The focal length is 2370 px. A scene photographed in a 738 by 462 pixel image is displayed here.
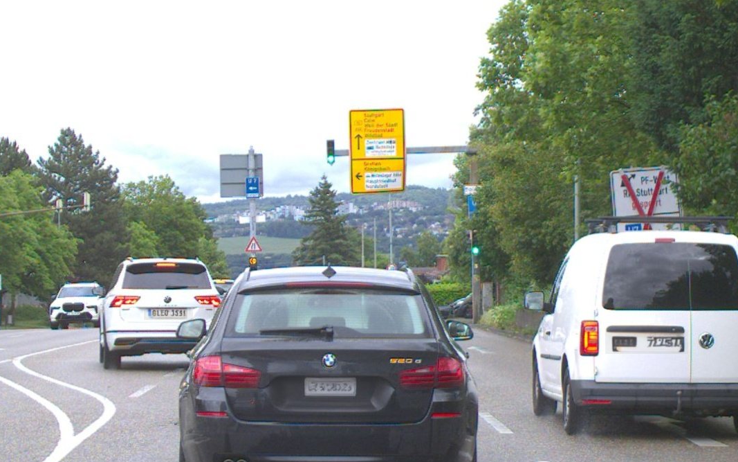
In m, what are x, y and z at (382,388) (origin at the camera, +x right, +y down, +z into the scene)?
(0.07, 0.88, 13.38)

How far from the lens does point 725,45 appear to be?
34846mm

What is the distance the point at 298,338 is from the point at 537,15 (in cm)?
4347

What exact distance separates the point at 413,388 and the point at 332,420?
50cm

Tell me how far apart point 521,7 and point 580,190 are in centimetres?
486

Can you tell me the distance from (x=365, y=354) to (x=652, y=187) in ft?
103

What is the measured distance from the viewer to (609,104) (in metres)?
47.2

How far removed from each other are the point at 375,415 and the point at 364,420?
0.25 ft

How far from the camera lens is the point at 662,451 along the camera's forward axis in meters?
19.2

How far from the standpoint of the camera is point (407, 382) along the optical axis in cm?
1337

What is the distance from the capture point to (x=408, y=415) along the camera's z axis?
43.7 feet

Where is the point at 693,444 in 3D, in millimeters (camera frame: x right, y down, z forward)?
(2778, 1815, 20319)

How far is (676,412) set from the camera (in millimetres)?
19648

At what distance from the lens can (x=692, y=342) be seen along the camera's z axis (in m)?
19.7

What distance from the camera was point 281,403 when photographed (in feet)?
43.7

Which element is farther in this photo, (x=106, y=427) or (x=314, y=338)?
(x=106, y=427)

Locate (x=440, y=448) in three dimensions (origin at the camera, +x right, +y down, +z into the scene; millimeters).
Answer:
(401, 1204, 13229)

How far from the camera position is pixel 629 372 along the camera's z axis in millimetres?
19792

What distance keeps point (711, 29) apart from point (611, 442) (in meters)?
15.9
